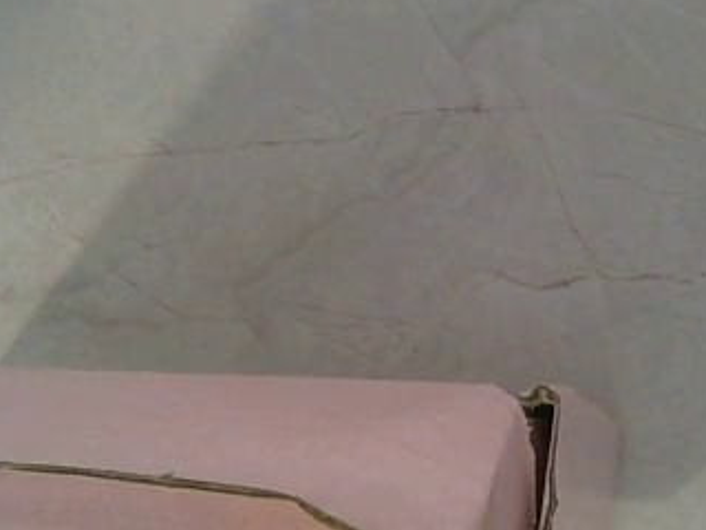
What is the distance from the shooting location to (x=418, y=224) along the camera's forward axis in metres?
0.243

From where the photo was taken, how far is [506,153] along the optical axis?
0.236 m

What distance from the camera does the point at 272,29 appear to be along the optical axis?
26.3 cm

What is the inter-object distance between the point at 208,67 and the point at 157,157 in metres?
0.032

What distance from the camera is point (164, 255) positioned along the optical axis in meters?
0.271

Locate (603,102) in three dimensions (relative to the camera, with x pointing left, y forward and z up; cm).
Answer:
(-6.8, 22.8, 4.4)

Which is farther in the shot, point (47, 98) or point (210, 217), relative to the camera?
point (47, 98)

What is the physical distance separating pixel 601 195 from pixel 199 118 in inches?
4.83

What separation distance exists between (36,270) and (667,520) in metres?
0.203

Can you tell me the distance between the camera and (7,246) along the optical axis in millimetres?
290

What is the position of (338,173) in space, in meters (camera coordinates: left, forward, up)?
(0.003, 0.253, 0.026)

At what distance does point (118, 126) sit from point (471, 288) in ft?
0.403

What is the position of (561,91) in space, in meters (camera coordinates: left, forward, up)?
(-0.057, 0.232, 0.047)

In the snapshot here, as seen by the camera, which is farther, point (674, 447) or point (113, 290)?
point (113, 290)

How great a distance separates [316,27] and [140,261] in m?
0.088

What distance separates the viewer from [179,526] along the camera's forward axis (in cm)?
11.1

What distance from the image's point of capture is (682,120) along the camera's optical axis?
22.0cm

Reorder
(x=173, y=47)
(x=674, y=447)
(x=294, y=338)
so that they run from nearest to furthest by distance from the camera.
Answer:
1. (x=674, y=447)
2. (x=294, y=338)
3. (x=173, y=47)

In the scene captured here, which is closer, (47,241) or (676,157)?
(676,157)

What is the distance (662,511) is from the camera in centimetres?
21.6

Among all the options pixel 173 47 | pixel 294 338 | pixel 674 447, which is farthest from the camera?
pixel 173 47

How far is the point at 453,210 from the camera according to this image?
240 mm

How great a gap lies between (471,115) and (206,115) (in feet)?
0.269
